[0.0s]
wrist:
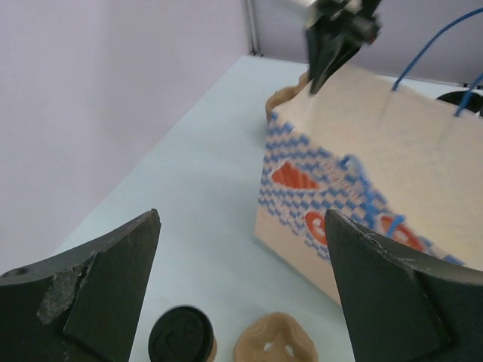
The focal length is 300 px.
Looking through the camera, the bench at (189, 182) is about 67.8 centimetres away.
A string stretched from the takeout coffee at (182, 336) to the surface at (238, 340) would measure 8.5 centimetres.
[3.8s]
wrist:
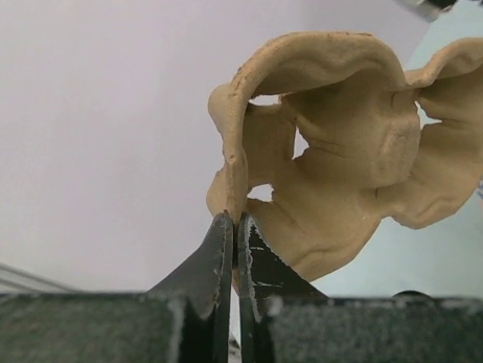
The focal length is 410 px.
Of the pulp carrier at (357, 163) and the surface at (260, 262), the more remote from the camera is the pulp carrier at (357, 163).
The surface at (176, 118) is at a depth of 72.2 centimetres.
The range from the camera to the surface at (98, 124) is 67.2 centimetres.
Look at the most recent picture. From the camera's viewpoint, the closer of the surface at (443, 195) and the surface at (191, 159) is the surface at (443, 195).
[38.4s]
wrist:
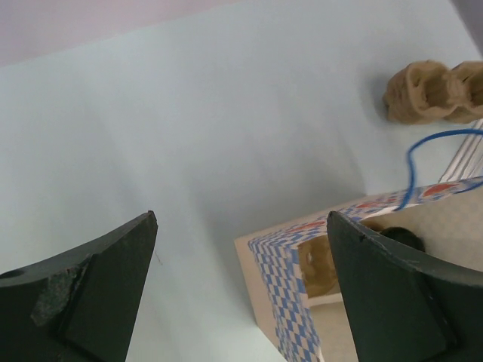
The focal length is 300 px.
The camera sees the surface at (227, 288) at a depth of 48.0 centimetres.
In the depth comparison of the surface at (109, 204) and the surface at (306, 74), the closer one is the surface at (109, 204).
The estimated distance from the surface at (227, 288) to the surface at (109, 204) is 23.3 centimetres.
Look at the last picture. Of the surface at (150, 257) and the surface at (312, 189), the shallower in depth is the surface at (150, 257).
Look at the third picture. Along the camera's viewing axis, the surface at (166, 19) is 53.7 centimetres out.
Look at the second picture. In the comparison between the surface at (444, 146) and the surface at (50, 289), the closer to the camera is the surface at (444, 146).
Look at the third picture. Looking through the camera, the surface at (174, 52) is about 53.1 centimetres away.
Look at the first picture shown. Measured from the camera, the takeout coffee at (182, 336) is 38.1 centimetres away.
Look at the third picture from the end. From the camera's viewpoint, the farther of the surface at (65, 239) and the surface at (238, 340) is the surface at (65, 239).
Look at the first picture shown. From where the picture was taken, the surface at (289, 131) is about 31.9 centimetres away.
